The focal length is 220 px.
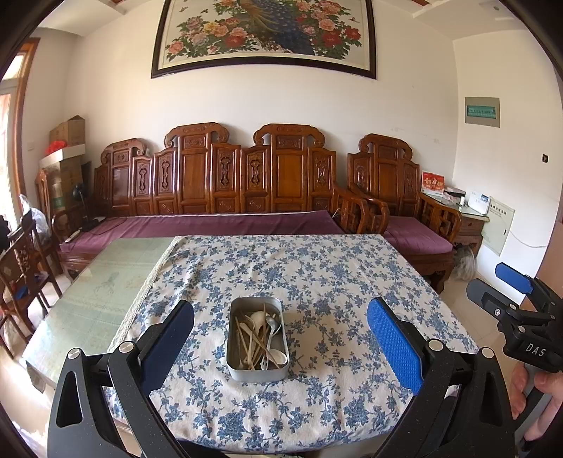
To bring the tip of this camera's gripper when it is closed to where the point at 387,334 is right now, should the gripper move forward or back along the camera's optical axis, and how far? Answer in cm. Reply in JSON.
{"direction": "back", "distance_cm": 3.9}

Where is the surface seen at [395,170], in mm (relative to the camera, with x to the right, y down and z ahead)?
(947, -572, 1554)

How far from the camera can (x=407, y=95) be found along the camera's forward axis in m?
1.333

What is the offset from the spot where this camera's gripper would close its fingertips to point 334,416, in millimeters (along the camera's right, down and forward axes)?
(98, 293, 162)

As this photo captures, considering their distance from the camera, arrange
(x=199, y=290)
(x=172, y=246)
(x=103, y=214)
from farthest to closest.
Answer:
(x=103, y=214) → (x=172, y=246) → (x=199, y=290)

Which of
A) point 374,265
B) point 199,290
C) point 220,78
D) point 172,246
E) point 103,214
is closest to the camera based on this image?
point 199,290

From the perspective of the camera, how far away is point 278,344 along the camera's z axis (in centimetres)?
45.9

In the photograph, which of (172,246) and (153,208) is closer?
(172,246)

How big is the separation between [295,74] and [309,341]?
66.37 inches

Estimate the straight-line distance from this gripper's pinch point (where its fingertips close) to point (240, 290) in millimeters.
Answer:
524

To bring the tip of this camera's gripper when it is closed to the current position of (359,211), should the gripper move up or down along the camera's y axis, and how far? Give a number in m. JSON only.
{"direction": "up", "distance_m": 0.195}

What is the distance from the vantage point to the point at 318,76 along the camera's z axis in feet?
4.222

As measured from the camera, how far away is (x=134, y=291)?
1.872 ft

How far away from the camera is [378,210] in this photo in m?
1.215

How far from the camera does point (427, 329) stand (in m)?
0.466

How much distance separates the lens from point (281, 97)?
1.357 m

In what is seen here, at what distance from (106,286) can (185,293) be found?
335 mm

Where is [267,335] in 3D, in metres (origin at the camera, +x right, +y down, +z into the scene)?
(-0.032, 0.226, 0.478)

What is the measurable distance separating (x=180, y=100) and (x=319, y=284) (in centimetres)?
163.5

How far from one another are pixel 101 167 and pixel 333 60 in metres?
2.147

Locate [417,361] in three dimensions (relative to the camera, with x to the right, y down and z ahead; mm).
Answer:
(53, 48, 63)

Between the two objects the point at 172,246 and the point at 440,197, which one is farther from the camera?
the point at 440,197

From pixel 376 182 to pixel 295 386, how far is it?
62.96 inches

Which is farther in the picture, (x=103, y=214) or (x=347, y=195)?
(x=103, y=214)

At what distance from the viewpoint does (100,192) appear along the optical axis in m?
1.410

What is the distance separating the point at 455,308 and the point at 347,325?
4.366 feet

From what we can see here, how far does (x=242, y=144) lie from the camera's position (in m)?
1.496
